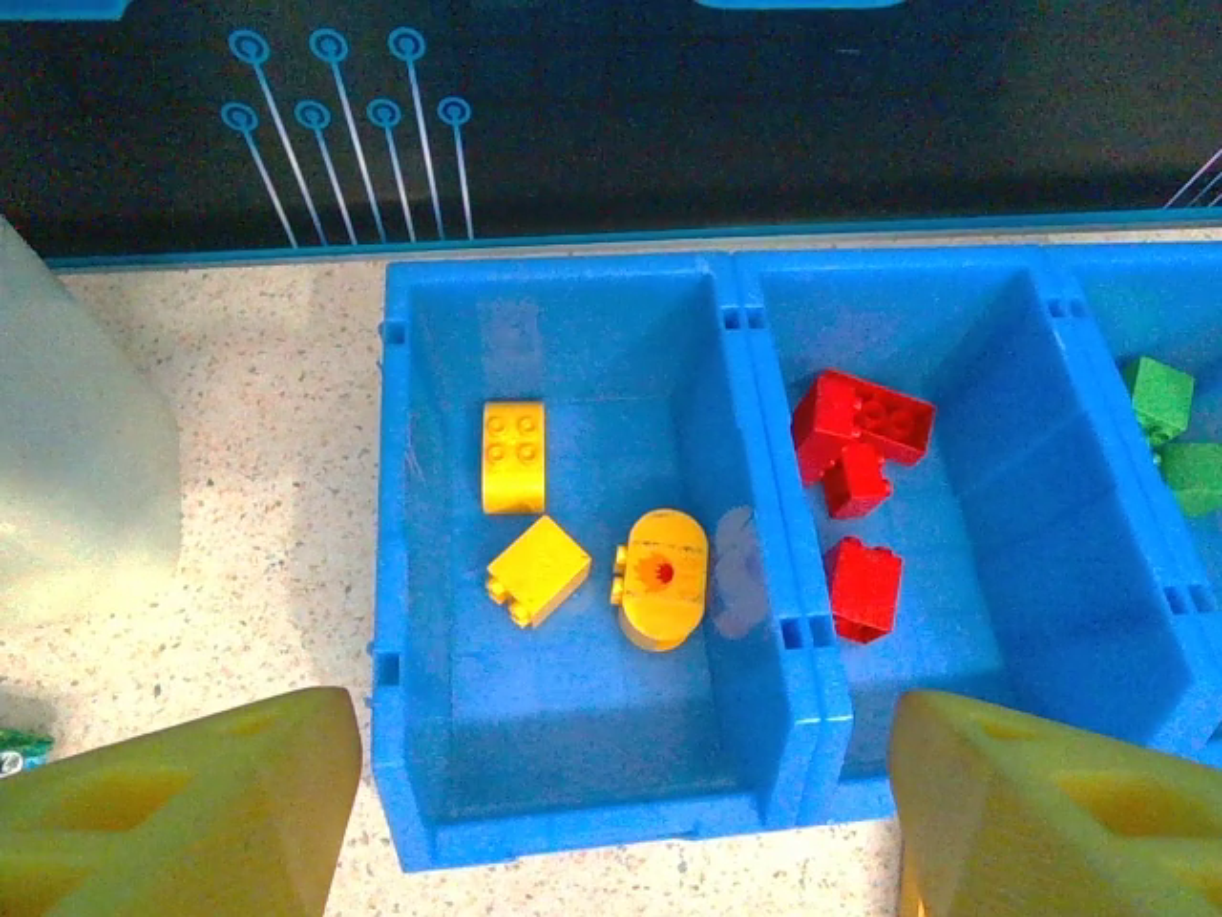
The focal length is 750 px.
In image terms, which way, left or right, should the gripper shift to go from the studded yellow lego near (541, 568) over to the green brick near (1159, 390)? Format: JSON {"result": "right"}
If you're looking at the green brick near (1159, 390) in the image and want to look at the plain yellow lego near (516, 444) next, which way do you shift your gaze, right or left? Format: JSON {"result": "left"}
If the items were listed from top to bottom as they appear in the image, would the green brick near (1159, 390) come after the studded yellow lego near (541, 568)? Format: JSON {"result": "no"}
